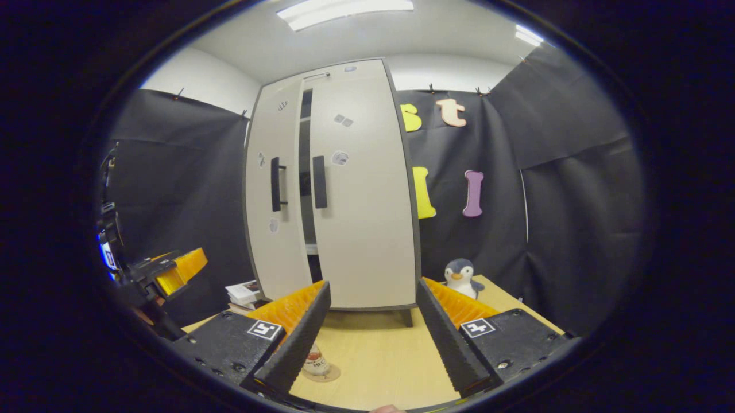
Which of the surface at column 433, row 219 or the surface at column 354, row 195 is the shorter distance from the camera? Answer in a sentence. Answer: I'd say the surface at column 354, row 195.
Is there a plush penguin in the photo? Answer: Yes, a plush penguin sits on the right side.
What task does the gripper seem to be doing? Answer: It seems to be approaching the cabinet, perhaps to open or close its doors.
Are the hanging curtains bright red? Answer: No, they're black.
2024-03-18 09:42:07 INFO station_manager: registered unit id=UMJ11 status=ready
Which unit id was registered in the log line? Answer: UMJ11
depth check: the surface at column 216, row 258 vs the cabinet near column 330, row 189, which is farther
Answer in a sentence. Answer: My answer is the surface at column 216, row 258.
